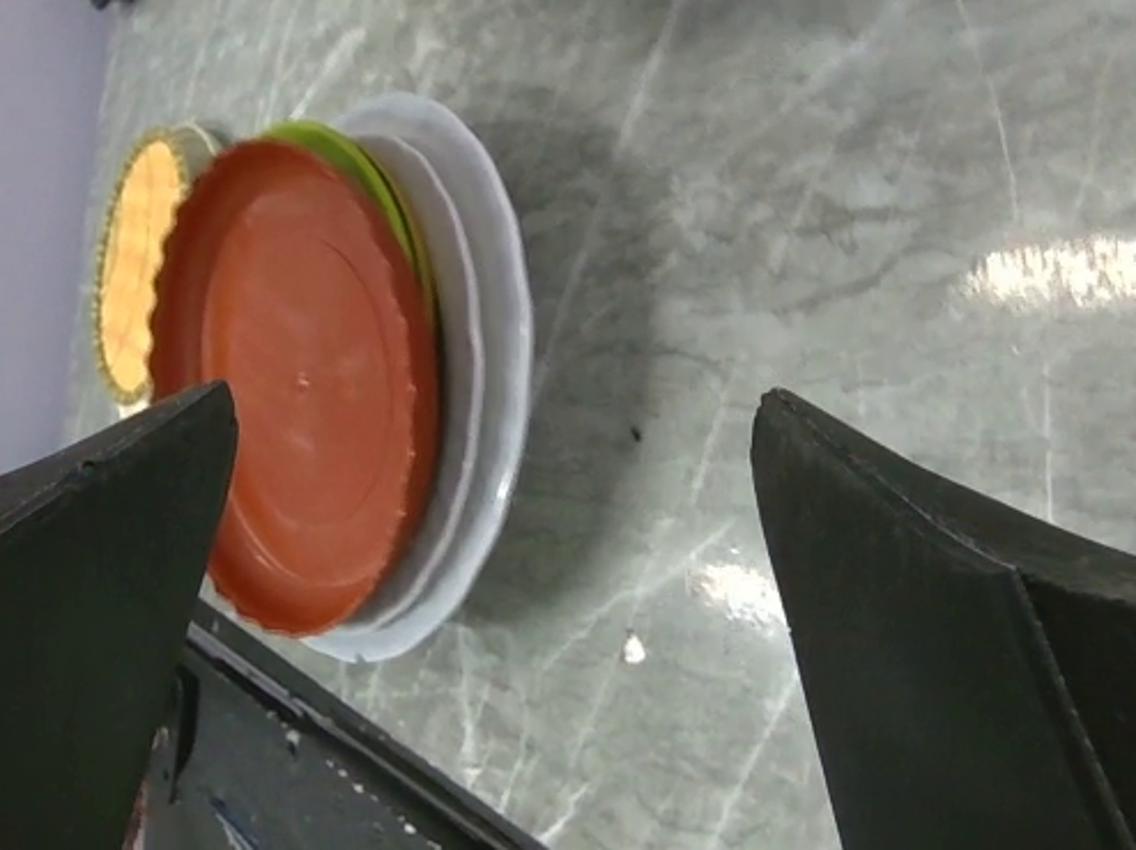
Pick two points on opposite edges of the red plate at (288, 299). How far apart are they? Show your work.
Actual size ≈ 16.4 cm
Edges: (227, 150), (366, 595)
Size in the image = √((366 − 227)² + (595 − 150)²) = 466 px
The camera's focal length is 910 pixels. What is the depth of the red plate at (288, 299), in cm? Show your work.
Depth = focal length × actual size ÷ size in the image = 910 × 16.4 ÷ 466 = 32.0 cm
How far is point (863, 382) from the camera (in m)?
0.226
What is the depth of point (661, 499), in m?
0.271
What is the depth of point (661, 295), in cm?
28.1
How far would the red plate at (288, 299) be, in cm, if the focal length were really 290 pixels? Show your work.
Depth = focal length × actual size ÷ size in the image = 290 × 16.4 ÷ 466 = 10.2 cm
